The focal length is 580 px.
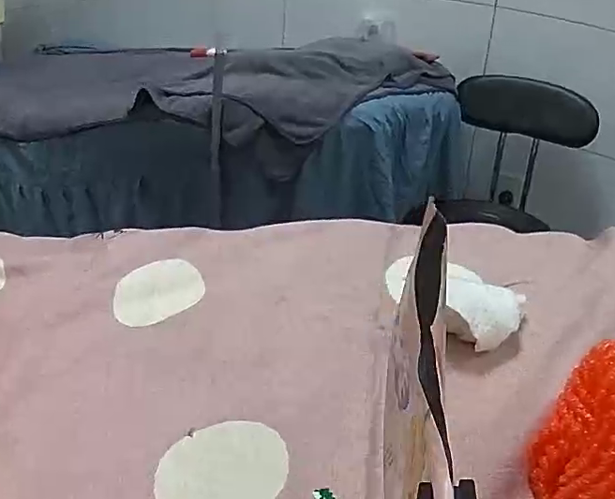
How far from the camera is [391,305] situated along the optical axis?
36.2cm

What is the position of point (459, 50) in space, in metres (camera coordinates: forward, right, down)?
(1.314, 0.343, -0.497)

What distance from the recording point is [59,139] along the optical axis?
3.557 feet

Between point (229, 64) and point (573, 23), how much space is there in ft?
2.478

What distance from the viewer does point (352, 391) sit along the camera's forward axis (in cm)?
30.2

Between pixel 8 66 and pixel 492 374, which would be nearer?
pixel 492 374

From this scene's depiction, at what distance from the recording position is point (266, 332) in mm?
358

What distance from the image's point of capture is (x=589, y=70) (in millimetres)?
1153

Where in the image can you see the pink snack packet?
(415, 381)

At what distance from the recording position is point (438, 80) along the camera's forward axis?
1.151 metres

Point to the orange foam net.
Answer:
(596,447)

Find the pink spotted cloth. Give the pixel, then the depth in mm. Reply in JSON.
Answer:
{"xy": [52, 400], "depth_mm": 322}

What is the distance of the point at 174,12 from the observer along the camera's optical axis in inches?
69.72

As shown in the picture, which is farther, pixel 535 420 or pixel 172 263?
pixel 172 263

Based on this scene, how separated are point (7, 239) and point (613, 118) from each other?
47.19 inches

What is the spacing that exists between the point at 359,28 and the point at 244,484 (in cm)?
138.7

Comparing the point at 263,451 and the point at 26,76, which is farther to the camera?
the point at 26,76

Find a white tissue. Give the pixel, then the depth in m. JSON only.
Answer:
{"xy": [479, 311], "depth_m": 0.302}

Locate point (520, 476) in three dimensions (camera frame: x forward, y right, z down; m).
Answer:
(0.236, 0.096, 0.104)

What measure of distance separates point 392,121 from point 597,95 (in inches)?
22.20

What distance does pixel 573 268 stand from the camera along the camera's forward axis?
15.01 inches
